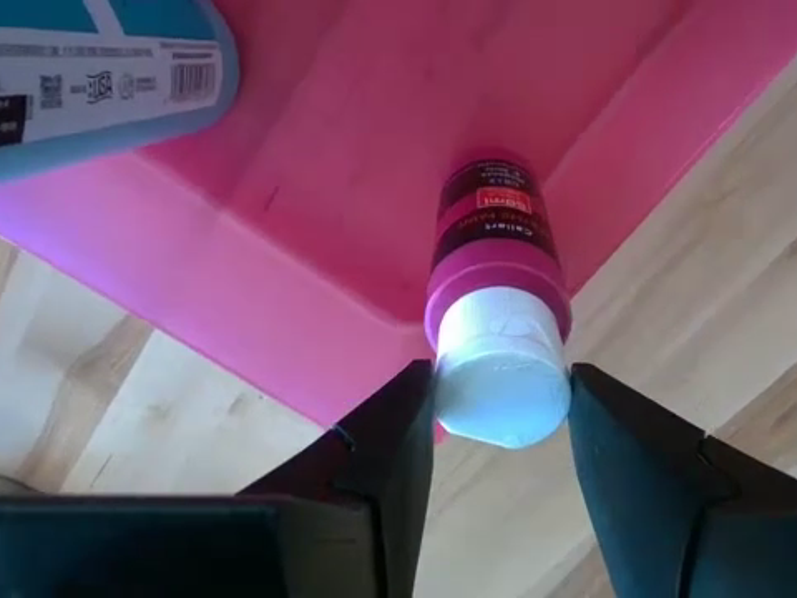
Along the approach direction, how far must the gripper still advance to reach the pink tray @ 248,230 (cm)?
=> ~10.4 cm
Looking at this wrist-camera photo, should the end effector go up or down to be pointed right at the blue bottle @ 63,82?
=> up
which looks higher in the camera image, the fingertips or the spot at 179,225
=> the spot at 179,225
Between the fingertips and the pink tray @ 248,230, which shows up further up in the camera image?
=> the pink tray @ 248,230
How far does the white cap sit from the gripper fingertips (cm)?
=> ~0.9 cm
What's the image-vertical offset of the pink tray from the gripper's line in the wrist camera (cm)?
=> 1.2 cm up
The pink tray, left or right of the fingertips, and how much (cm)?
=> 8.8 cm left
